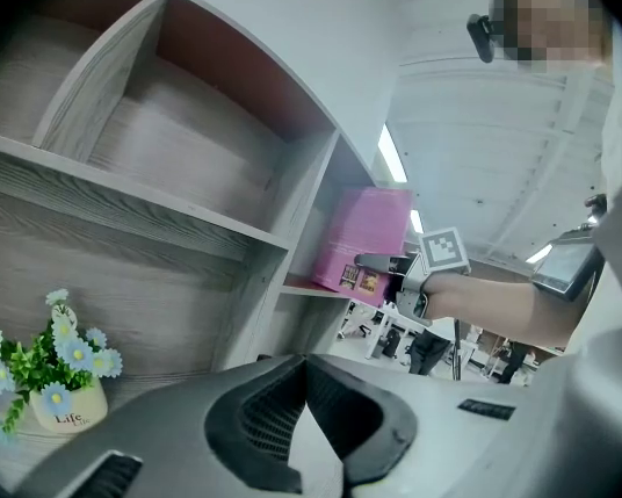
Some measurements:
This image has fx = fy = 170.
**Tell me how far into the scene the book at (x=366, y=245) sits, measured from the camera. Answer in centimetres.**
35.3 centimetres

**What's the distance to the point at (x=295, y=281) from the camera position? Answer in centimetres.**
35.1 centimetres

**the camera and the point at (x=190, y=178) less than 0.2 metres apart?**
no

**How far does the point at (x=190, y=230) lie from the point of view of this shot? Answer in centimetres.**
25.1 centimetres

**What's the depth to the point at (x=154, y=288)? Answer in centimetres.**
22.8 centimetres

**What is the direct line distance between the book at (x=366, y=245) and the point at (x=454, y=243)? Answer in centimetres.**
16.6 centimetres

